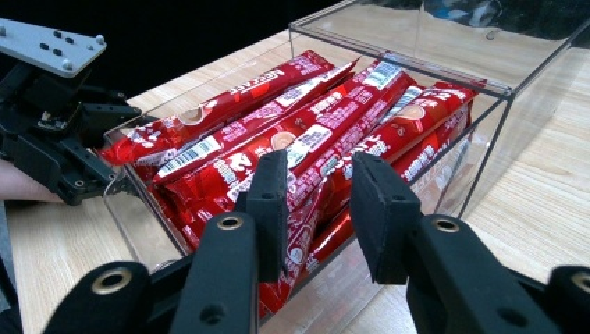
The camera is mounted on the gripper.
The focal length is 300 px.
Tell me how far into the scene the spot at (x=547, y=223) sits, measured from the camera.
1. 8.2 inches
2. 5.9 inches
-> 1
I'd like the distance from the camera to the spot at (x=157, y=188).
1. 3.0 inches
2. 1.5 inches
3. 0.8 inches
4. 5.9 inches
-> 4
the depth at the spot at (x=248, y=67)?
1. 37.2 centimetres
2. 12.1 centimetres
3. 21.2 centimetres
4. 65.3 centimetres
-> 3
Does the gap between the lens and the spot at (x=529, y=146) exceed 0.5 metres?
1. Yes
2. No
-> 2
